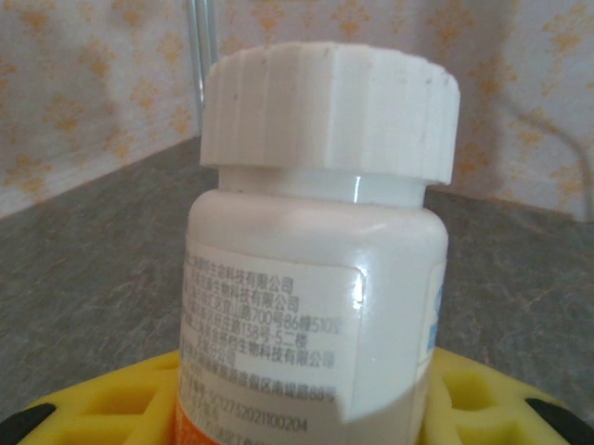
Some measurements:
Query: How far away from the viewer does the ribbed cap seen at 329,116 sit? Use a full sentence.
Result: The depth of the ribbed cap seen at 329,116 is 2.0 inches.
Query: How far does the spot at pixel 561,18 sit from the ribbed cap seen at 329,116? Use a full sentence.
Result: Taking depth into account, the ribbed cap seen at 329,116 and the spot at pixel 561,18 are 22.1 inches apart.
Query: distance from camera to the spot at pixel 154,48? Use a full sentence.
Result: The distance from the camera to the spot at pixel 154,48 comes out to 23.2 inches.
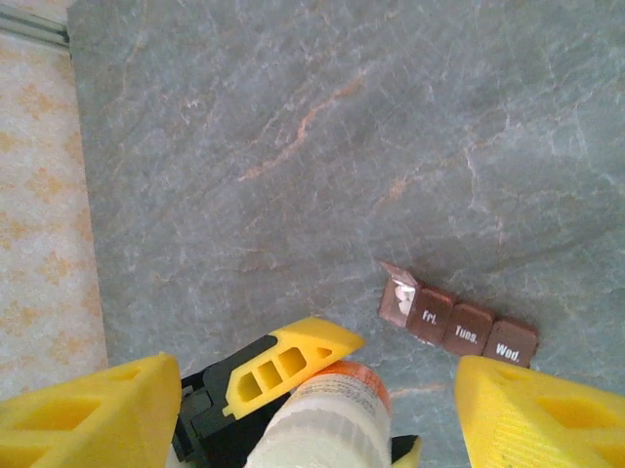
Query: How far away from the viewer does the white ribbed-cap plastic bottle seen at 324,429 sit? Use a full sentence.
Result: The depth of the white ribbed-cap plastic bottle seen at 324,429 is 4.2 inches.
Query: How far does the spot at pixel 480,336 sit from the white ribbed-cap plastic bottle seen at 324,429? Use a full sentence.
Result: Taking depth into account, the white ribbed-cap plastic bottle seen at 324,429 and the spot at pixel 480,336 are 7.9 inches apart.
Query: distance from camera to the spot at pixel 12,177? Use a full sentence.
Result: The distance from the camera to the spot at pixel 12,177 comes out to 24.1 inches.
